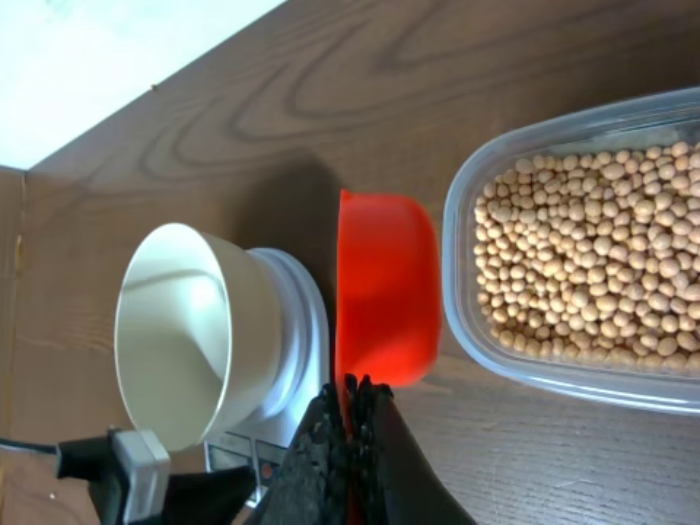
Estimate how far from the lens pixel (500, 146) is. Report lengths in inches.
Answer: ~8.8 inches
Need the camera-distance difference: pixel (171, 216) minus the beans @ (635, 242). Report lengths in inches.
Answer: ~14.0 inches
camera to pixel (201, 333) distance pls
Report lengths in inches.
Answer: ~16.8 inches
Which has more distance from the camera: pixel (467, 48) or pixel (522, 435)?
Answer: pixel (467, 48)
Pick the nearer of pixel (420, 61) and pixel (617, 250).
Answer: pixel (617, 250)
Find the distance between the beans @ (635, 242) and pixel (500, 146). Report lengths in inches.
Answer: ~2.8 inches
